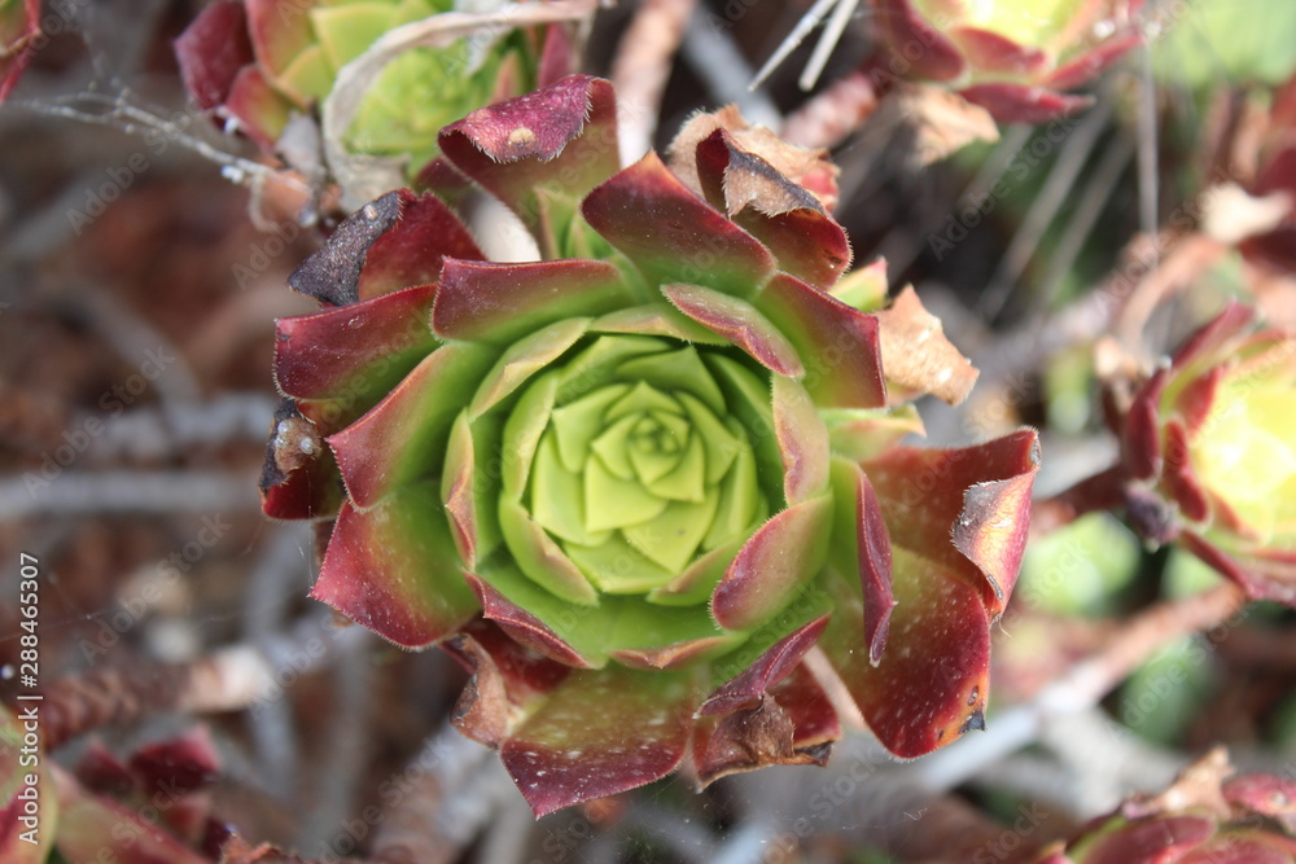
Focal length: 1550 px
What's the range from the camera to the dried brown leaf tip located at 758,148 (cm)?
17.8 centimeters
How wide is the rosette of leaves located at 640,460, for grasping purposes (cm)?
9.3 centimeters
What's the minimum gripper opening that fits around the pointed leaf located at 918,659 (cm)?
2.3 centimeters
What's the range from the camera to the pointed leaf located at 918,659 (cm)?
17.9 centimeters
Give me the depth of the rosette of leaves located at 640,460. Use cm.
19.5 centimeters
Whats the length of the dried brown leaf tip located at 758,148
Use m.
0.020 meters
